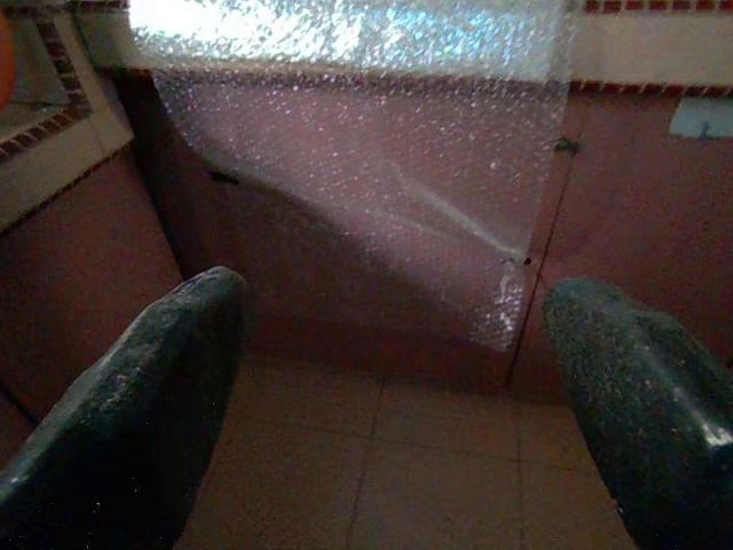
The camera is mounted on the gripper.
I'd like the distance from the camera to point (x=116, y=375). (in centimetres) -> 6
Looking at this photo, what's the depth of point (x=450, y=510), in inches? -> 32
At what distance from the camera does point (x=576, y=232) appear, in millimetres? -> 626
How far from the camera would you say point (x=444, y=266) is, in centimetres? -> 70
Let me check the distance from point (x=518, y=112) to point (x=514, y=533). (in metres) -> 0.69
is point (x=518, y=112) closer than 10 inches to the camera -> No.
